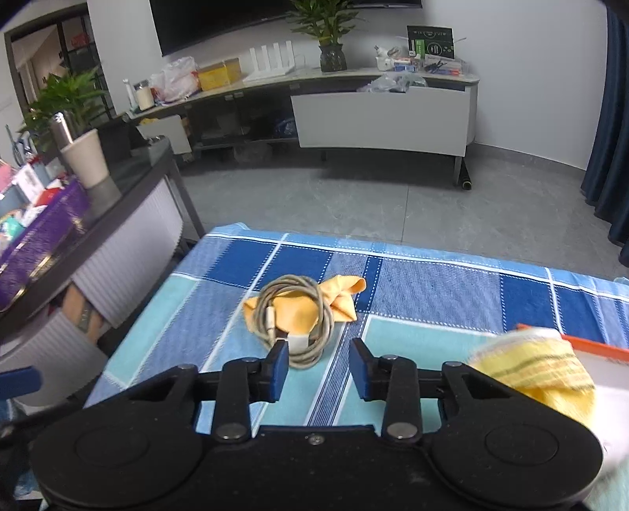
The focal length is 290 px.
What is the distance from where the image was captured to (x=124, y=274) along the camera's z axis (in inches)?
17.63

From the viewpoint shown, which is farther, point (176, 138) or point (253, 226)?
point (176, 138)

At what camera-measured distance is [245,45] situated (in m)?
1.10

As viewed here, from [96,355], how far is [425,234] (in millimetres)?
917

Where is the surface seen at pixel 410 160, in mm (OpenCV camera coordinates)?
(432, -526, 1224)

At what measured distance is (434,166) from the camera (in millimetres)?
1175

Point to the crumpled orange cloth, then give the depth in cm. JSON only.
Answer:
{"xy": [337, 296], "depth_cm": 22.4}

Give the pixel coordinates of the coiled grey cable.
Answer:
(293, 314)

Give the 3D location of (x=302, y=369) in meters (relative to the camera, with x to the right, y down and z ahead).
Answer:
(-0.011, 0.069, 0.208)

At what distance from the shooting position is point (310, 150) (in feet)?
4.63

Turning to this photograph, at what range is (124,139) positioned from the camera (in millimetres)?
501

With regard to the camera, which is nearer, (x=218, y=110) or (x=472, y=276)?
(x=472, y=276)

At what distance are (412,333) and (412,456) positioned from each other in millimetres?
177

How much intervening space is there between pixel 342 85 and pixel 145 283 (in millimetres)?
923

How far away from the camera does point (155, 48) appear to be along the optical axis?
3.835ft

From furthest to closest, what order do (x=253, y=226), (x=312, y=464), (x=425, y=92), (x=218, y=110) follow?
(x=218, y=110) > (x=253, y=226) > (x=425, y=92) > (x=312, y=464)

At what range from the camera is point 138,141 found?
0.54 m

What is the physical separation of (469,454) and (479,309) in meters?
0.21

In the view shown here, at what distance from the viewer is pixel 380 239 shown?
0.89 meters
